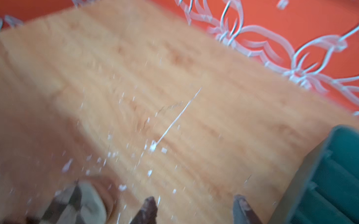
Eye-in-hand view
Q: I need to know: is the surface at x=71, y=131 nearer the camera than the sock seen at x=67, y=218 is?
A: nope
Q: Which is the closer of the two, the surface at x=126, y=108 or the surface at x=29, y=3?
A: the surface at x=126, y=108
Q: The surface at x=36, y=62 closer than 20cm to the lens?
A: nope
